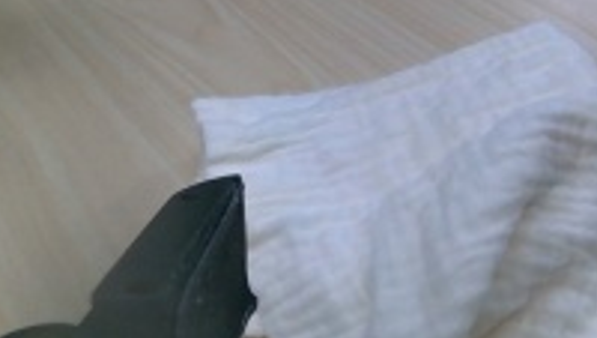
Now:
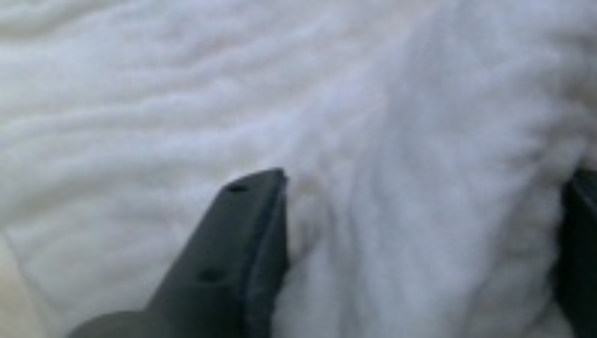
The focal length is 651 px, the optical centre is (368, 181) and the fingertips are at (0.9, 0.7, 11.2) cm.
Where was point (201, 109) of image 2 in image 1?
[331, 196]
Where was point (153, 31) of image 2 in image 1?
[310, 158]
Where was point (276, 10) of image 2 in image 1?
[374, 148]
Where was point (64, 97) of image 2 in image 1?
[263, 190]
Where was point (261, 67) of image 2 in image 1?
[364, 176]
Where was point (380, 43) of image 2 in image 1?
[428, 161]
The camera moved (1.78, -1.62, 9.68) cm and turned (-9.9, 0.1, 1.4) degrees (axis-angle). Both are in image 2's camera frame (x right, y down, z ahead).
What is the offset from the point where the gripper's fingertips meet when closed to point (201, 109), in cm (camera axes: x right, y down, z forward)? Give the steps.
Same point in image 1: (331, 196)
Lens distortion: small
Without the rotation = (331, 196) rotated by (9.9, -0.1, -1.4) degrees = (328, 84)
Shift in x = 328 - 201 = 127 px
Pixels from centre = 328 - 368 = -40 px
Depth = (focal length · move right - pixels from centre · move ahead) / shift = (651 · 1.78 - (-40) · 9.68) / 127 = (1158.78 - (-387.2)) / 127 = 1545.98 / 127 = 12.2 cm
Right of the camera = (x - centre x) · depth / focal length = (201 - 368) · 12.2 / 651 = -3.1 cm
Down from the camera = (y - centre y) · depth / focal length = (109 - 181) · 12.2 / 651 = -1.3 cm
Offset = (right, down, depth) - fingertips = (-3.1, -1.3, 12.2) - (0.9, 0.7, 11.2) = (-4.0, -2.0, 1.0) cm
Would the fingertips close on that exact spot? no
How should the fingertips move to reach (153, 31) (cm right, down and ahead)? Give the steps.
Same point in image 1: (310, 158)
Lens distortion: small
Without the rotation = (310, 158) rotated by (9.9, -0.1, -1.4) degrees = (306, 45)
Shift in x = 306 - 153 = 153 px
Pixels from centre = 306 - 368 = -62 px
Depth = (focal length · move right - pixels from centre · move ahead) / shift = (651 · 1.78 - (-62) · 9.68) / 153 = (1158.78 - (-600.16)) / 153 = 1758.94 / 153 = 11.5 cm
Right of the camera = (x - centre x) · depth / focal length = (153 - 368) · 11.5 / 651 = -3.8 cm
Down from the camera = (y - centre y) · depth / focal length = (31 - 181) · 11.5 / 651 = -2.6 cm
Offset = (right, down, depth) - fingertips = (-3.8, -2.6, 11.5) - (0.9, 0.7, 11.2) = (-4.7, -3.3, 0.3) cm
Would the fingertips close on that exact spot? no
